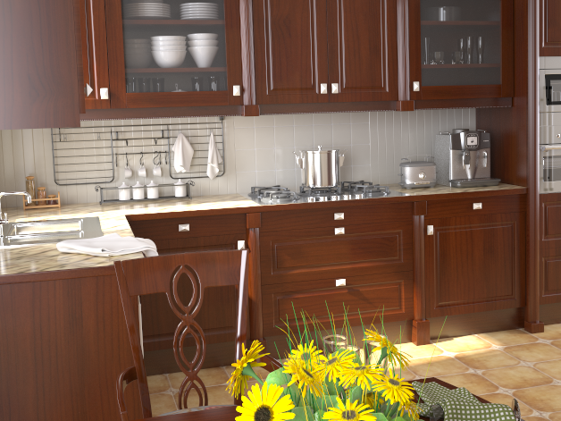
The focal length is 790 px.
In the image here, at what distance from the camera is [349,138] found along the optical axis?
464 cm

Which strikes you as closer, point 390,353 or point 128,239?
point 390,353

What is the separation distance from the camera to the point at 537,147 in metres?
4.23

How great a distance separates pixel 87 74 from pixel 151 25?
0.38m

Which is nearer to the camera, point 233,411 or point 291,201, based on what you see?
point 233,411

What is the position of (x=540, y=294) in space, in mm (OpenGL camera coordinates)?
(1479, -478, -4426)

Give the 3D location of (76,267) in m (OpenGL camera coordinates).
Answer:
(-0.65, -0.18, -2.55)

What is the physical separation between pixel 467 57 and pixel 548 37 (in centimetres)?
46

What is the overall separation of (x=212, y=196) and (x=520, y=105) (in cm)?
179

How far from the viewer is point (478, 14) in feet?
14.0

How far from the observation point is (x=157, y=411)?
3.49 m

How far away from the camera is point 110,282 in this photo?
2.58m

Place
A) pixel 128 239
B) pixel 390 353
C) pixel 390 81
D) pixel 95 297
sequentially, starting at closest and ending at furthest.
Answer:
1. pixel 390 353
2. pixel 95 297
3. pixel 128 239
4. pixel 390 81

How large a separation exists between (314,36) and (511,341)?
194 cm

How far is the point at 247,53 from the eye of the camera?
12.9ft

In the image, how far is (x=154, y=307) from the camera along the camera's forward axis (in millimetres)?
3892

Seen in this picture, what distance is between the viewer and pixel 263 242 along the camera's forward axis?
3.99 meters

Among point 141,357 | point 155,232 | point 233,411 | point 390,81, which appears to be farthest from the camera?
point 390,81

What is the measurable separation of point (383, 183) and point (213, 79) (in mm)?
1324

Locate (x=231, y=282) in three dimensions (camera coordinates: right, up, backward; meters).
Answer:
(-0.12, -0.18, -2.04)

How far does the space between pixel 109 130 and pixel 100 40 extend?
64cm

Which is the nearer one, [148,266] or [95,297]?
[148,266]

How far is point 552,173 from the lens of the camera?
4360 mm
